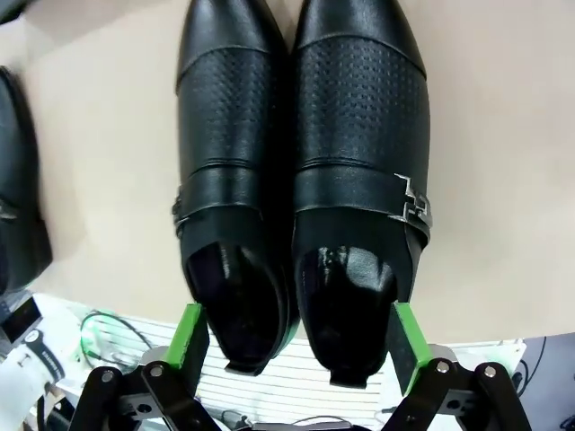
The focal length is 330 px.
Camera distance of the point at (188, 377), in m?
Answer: 0.101m.
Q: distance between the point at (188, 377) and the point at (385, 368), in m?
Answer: 0.457m.
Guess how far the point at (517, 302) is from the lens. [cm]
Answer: 23.9cm.
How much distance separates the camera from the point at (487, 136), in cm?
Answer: 19.6cm.
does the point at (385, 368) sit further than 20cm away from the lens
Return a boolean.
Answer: True
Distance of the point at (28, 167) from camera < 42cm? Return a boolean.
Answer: True
